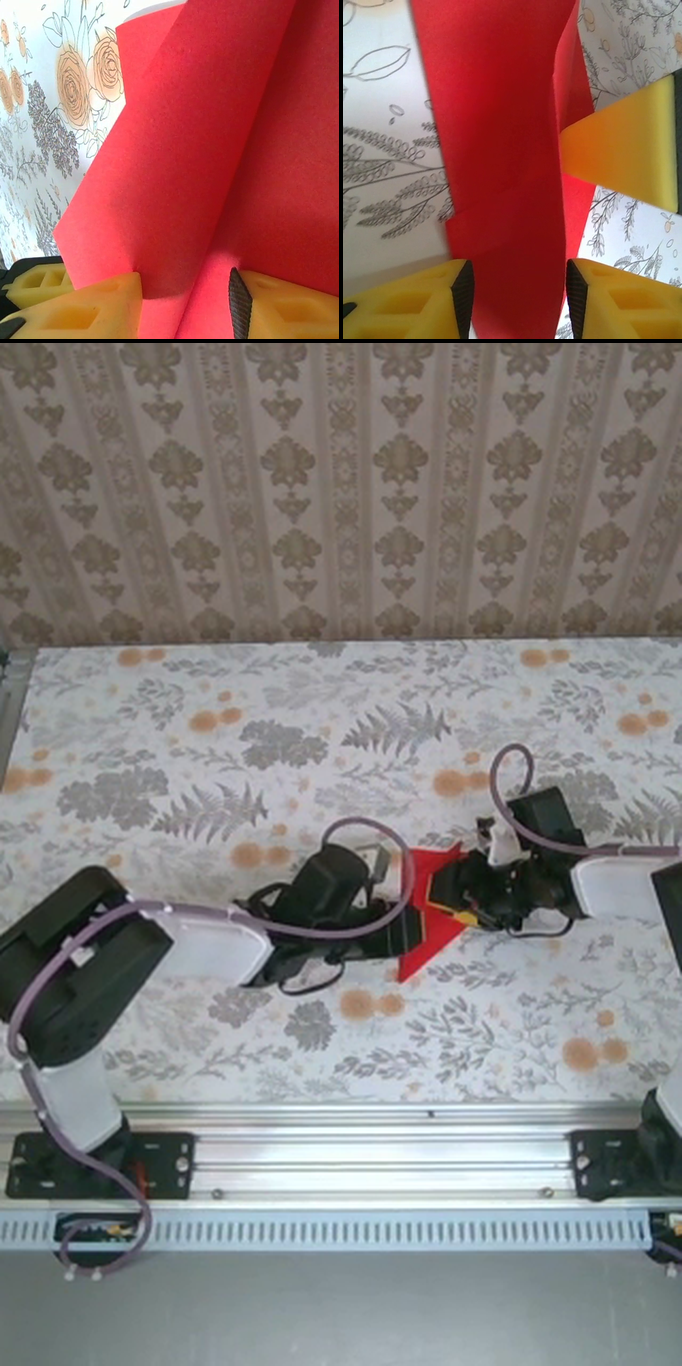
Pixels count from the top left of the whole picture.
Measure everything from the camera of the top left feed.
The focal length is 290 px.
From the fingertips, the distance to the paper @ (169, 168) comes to 0.041 meters.
